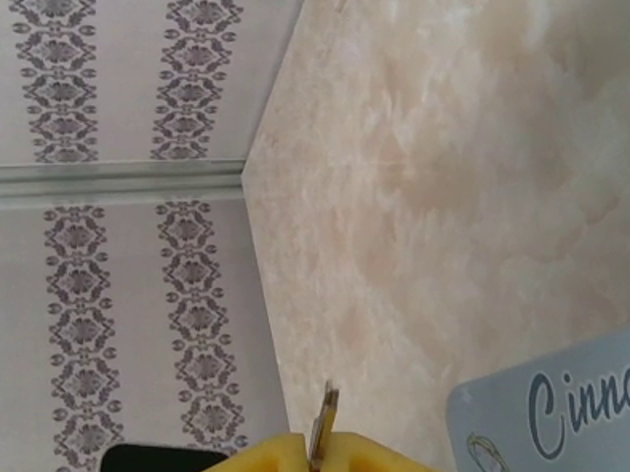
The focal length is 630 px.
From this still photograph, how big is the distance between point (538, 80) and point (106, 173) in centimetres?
61.9

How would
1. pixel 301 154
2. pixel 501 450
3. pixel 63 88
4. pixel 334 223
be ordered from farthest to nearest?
1. pixel 63 88
2. pixel 301 154
3. pixel 334 223
4. pixel 501 450

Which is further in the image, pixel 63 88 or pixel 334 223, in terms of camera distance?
pixel 63 88

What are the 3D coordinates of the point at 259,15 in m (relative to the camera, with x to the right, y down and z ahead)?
(-0.053, -0.213, 0.604)

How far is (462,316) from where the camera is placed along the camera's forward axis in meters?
0.345

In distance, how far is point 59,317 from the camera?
71.4 centimetres

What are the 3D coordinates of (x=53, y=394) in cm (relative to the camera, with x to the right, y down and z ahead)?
(-28.2, 17.1, 67.7)

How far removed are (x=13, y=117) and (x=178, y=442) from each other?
393 millimetres

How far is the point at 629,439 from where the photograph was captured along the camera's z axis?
146mm

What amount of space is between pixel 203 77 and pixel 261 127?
3.17 inches

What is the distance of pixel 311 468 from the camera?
80mm

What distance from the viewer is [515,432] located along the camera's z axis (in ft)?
0.612

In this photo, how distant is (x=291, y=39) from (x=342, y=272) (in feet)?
0.735

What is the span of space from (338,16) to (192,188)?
15.76 inches

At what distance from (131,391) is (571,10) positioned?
0.605 metres

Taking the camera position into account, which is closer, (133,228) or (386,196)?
(386,196)

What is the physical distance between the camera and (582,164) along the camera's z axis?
0.833 ft

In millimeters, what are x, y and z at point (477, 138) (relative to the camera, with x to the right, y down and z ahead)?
(83, -50, 320)

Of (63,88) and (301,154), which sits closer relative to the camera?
(301,154)

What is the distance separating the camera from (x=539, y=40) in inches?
10.72

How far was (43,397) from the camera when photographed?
67.4 centimetres

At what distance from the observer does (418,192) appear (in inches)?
14.97

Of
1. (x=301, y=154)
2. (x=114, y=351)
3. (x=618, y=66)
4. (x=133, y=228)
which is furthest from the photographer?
(x=133, y=228)
